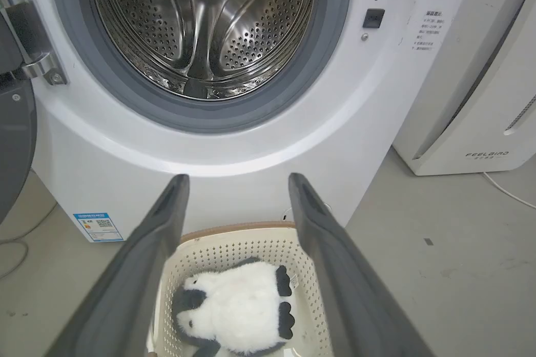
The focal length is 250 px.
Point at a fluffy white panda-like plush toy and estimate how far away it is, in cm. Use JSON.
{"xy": [231, 309], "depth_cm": 39.0}
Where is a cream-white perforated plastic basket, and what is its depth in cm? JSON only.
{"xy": [212, 248], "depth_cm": 48.7}
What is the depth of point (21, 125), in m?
0.29
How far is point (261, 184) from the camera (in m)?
0.47
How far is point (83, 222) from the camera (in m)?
0.52
